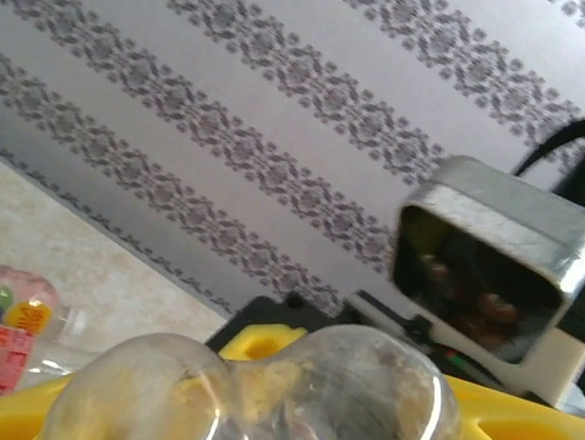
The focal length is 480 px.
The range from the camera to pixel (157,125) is 68 centimetres.
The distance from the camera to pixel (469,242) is 12 centimetres.
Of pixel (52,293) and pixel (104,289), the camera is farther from pixel (104,289).
